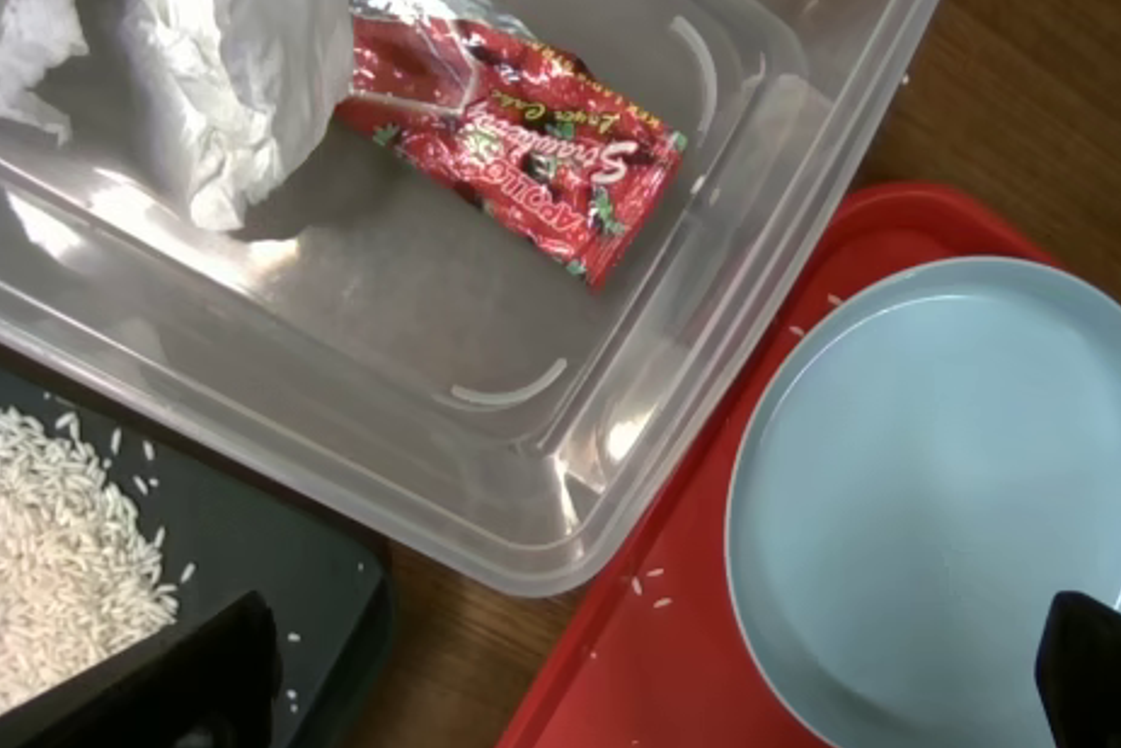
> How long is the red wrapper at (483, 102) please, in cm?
10.0 cm.
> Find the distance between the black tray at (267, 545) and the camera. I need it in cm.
25.2 cm.
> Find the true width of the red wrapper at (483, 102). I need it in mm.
50 mm.
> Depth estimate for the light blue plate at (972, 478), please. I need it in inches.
11.6 in.
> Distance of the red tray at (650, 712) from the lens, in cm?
27.7 cm.
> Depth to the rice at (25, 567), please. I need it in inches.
9.4 in.
